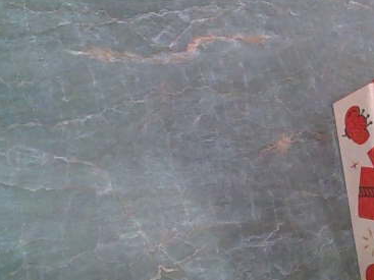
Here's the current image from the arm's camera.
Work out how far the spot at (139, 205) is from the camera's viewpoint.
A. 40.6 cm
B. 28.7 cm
B
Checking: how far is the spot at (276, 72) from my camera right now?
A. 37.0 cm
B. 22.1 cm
A
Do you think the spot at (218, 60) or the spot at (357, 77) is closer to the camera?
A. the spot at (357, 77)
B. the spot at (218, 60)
B
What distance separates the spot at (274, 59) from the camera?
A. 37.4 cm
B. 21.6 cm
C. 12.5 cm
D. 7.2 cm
A
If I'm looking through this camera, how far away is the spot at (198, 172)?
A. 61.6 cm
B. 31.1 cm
B
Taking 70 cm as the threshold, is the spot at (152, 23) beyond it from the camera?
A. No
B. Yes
A
